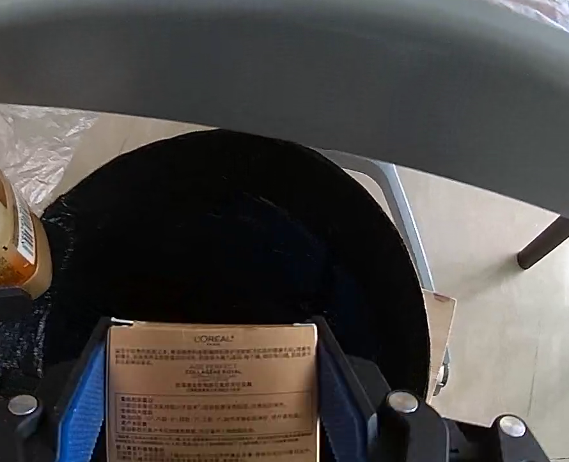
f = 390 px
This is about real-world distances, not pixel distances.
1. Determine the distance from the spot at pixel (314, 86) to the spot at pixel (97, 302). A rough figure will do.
~21 centimetres
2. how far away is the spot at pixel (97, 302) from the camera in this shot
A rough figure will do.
The camera is 22 centimetres from the spot at pixel (97, 302).
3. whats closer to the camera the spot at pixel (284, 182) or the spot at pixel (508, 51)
The spot at pixel (508, 51) is closest.
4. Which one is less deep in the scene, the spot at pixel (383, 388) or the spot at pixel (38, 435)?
The spot at pixel (38, 435), I think.
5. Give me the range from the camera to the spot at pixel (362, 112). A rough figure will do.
Approximately 7 centimetres.
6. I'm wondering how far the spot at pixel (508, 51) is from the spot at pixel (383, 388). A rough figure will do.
About 7 centimetres.
